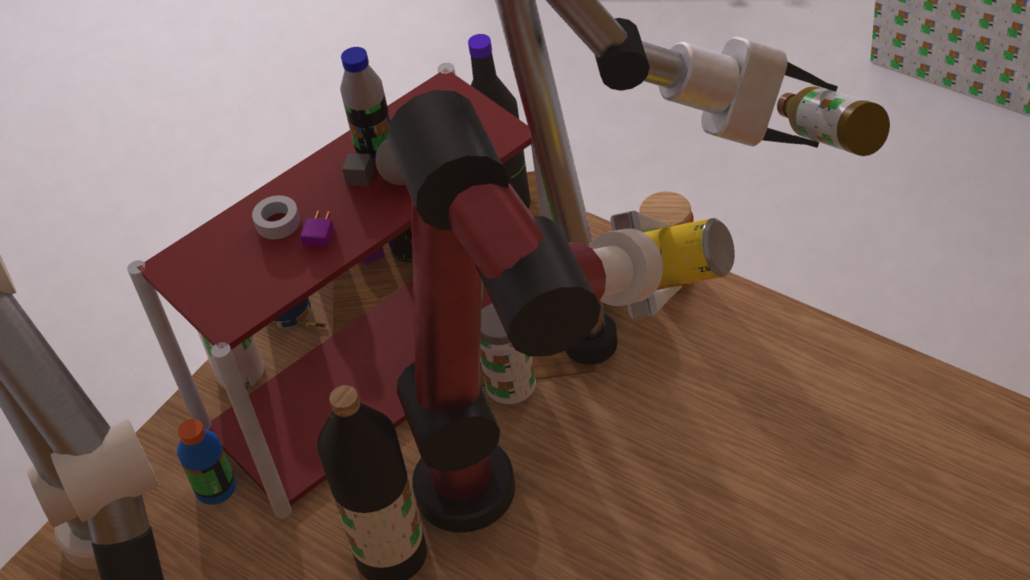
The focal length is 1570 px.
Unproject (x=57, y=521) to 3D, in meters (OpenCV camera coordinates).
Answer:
(-0.538, 0.272, 1.842)

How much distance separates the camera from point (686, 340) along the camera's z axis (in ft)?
6.768

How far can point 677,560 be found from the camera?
1.845 meters

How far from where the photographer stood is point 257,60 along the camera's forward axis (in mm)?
3820

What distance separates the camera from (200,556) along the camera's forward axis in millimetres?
1919

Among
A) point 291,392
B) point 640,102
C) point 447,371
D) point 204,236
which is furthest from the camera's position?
point 640,102

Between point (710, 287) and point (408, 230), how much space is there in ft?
1.373

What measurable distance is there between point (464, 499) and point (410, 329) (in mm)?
307

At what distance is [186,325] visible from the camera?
3.267m

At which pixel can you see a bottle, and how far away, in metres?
[204,463], 1.905 metres

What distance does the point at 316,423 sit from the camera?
6.626 ft

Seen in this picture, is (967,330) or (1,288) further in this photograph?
(967,330)

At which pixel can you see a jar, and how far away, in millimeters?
(504,362), 1950 millimeters

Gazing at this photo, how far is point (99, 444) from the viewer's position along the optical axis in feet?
5.240

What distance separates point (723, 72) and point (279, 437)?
742 mm

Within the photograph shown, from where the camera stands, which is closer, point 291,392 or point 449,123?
point 449,123

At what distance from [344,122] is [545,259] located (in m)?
2.208

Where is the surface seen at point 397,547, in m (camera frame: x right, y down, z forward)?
(-0.135, 0.297, 1.812)

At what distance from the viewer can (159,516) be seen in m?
1.964
